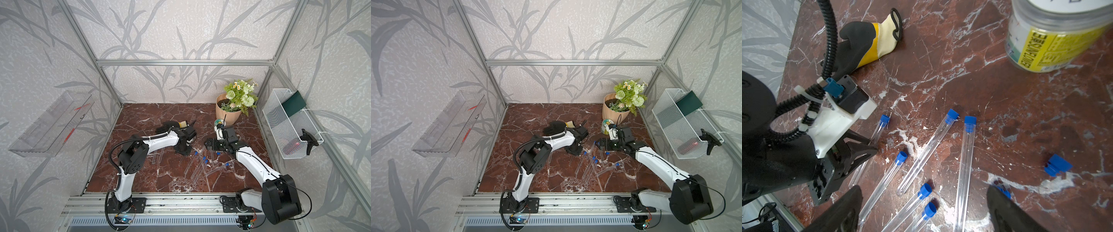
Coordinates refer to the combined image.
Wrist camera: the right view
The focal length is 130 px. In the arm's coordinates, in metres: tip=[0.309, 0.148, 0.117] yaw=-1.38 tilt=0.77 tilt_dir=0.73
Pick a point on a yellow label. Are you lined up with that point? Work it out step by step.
Yellow label: pixel (1055, 40)
Going straight down, the gripper lands at: (956, 166)
Offset right in the image ≈ 0.102 m
Offset up in the image ≈ 0.115 m
Image right, in the arm's axes = (cos(yaw), sin(yaw)) = (cos(-1.38), sin(-1.38)) = (0.190, -0.982)
Image up, in the arm's axes = (-sin(yaw), cos(yaw)) = (0.982, 0.190)
Move = offset right × image right + offset up × image up = 0.102 × (0.190, -0.982) + 0.115 × (0.982, 0.190) = (0.132, -0.078) m
New position = tip + move = (0.309, 0.148) + (0.132, -0.078) = (0.441, 0.070) m
Distance to move = √(0.132² + (-0.078)²) = 0.153 m
Lined up (within 0.02 m)? 0.153 ≥ 0.02, so no
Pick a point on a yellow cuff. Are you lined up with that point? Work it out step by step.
Yellow cuff: pixel (869, 54)
Going straight down, the gripper lands at: (956, 166)
Offset right in the image ≈ -0.176 m
Offset up in the image ≈ 0.204 m
Image right, in the arm's axes = (cos(yaw), sin(yaw)) = (cos(-1.38), sin(-1.38)) = (0.190, -0.982)
Image up, in the arm's axes = (-sin(yaw), cos(yaw)) = (0.982, 0.190)
Move = offset right × image right + offset up × image up = -0.176 × (0.190, -0.982) + 0.204 × (0.982, 0.190) = (0.167, 0.212) m
New position = tip + move = (0.309, 0.148) + (0.167, 0.212) = (0.476, 0.360) m
Distance to move = √(0.167² + 0.212²) = 0.270 m
Lined up (within 0.02 m)? 0.270 ≥ 0.02, so no
